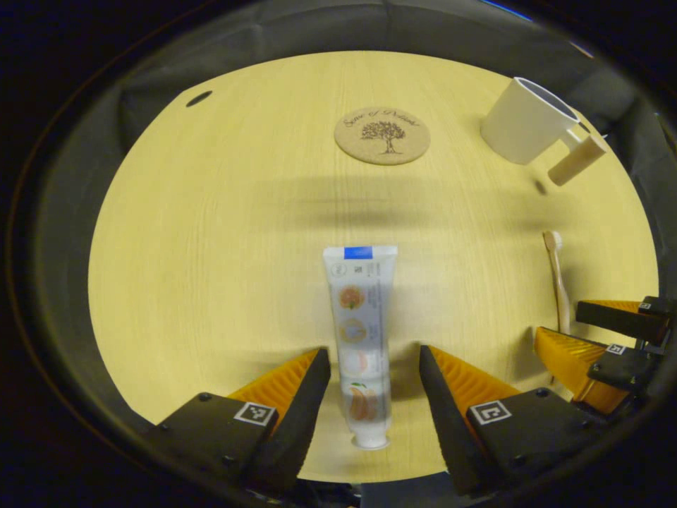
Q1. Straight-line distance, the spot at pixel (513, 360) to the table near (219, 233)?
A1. Around 27.6 cm

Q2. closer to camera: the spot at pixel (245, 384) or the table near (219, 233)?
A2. The spot at pixel (245, 384)

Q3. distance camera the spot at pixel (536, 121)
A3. Around 10.7 cm

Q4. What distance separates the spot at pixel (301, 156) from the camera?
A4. Around 18.2 cm

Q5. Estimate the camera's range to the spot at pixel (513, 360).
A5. Around 12.6 cm

